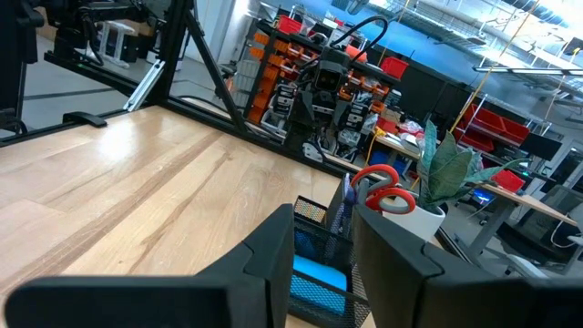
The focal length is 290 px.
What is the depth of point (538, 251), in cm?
249.9
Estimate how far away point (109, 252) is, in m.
0.28
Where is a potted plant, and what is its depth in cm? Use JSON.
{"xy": [452, 173], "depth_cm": 49.5}
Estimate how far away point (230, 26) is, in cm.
512.4
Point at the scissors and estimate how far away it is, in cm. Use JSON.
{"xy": [385, 189], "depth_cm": 33.6}
